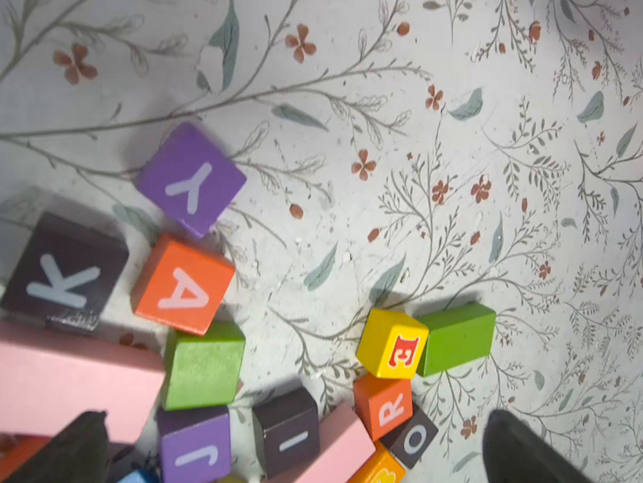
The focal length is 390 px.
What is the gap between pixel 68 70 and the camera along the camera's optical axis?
124mm

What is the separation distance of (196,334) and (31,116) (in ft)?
0.306

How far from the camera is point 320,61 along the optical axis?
169mm

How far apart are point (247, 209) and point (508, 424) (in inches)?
4.76

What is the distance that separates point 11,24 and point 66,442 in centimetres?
11.7

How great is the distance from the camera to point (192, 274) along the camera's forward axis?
149 mm

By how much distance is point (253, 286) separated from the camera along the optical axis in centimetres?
18.1

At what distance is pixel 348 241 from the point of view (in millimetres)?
202

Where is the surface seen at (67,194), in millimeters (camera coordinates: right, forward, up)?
(-91, 134, 16)

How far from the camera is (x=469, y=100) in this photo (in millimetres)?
221

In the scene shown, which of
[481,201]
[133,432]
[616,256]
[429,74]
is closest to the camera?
[133,432]

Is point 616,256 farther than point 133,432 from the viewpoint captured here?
Yes

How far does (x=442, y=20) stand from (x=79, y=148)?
178 mm

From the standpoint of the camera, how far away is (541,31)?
0.236m

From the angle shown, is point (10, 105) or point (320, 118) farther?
point (320, 118)

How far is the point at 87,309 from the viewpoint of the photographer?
13.3cm

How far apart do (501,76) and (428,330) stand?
0.145 metres

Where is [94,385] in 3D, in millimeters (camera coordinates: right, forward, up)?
(-82, 141, -48)

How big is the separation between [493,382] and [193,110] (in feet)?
0.920

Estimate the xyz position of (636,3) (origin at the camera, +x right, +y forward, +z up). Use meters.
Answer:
(0.226, 0.278, 0.161)

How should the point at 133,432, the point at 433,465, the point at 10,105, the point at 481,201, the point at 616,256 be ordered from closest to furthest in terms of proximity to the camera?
the point at 10,105
the point at 133,432
the point at 481,201
the point at 433,465
the point at 616,256

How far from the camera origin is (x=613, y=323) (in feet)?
1.264
